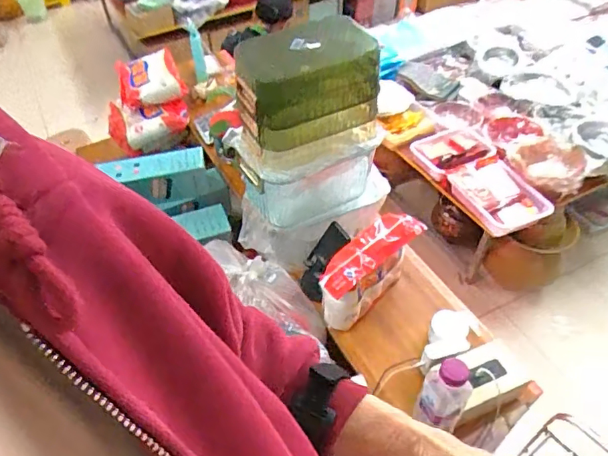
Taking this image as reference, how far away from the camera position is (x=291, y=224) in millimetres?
982

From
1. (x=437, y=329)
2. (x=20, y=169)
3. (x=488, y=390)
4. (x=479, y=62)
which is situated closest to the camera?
(x=20, y=169)

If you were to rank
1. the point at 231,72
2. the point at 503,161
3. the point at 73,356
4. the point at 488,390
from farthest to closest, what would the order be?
the point at 503,161 > the point at 231,72 > the point at 488,390 > the point at 73,356

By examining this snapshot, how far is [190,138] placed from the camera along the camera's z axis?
1526 millimetres

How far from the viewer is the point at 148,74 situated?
156.0 centimetres

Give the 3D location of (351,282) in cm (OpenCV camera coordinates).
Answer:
(8.4, 9.7, 88.7)

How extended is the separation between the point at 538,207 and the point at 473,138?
1.579 ft

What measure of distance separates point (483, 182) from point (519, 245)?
0.333 meters

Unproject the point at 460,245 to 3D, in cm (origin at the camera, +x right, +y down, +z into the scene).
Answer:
(71.5, 8.1, 231.3)

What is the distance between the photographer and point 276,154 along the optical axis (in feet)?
2.889

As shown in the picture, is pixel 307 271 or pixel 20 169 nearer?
pixel 20 169

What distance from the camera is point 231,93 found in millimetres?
1478

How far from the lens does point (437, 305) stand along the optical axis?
3.520 feet

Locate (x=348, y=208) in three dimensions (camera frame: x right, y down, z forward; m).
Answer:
(0.093, -0.040, 1.041)

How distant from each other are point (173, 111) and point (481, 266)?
4.940 feet

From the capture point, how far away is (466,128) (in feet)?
7.497

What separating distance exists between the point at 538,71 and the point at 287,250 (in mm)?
2126

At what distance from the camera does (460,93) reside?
2468mm

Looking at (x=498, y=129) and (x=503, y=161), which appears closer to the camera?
(x=503, y=161)

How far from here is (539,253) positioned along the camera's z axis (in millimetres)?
2099

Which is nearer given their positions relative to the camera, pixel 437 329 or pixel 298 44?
pixel 298 44

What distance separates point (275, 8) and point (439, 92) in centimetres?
94.3

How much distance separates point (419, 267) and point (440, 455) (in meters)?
0.805
